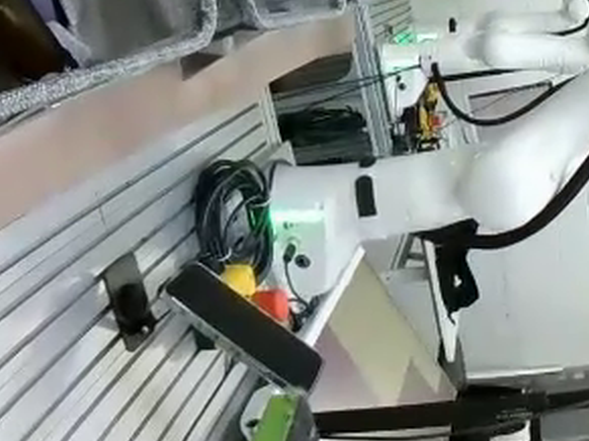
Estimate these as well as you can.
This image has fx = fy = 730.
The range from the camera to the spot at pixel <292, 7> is 624 millimeters.
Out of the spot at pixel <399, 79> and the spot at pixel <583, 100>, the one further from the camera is the spot at pixel <399, 79>.
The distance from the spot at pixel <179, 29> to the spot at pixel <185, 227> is 462 millimeters.
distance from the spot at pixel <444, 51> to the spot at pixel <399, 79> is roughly 164 millimeters
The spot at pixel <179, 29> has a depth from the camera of 394 millimeters.
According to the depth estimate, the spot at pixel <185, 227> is 838 millimeters from the camera.
